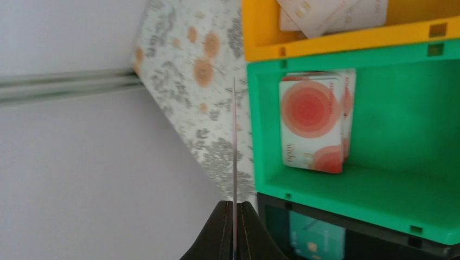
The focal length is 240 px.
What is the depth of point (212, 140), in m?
0.360
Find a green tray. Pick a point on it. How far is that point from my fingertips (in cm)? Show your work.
Where the fingertips would meet: at (235, 214), depth ≈ 9.5 cm
Green tray: at (393, 190), depth ≈ 18.6 cm
Ahead = object depth - fingertip depth = 18.6 - 9.5 = 9.1 cm
Right of the fingertips ≈ 12.8 cm
Down from the fingertips ≈ 1.5 cm
Distance = sqrt(ahead^2 + right^2 + down^2) = sqrt(9.1^2 + 12.8^2 + 1.5^2) = 15.8 cm
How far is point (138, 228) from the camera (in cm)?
32.4
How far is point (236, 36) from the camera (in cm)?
28.8
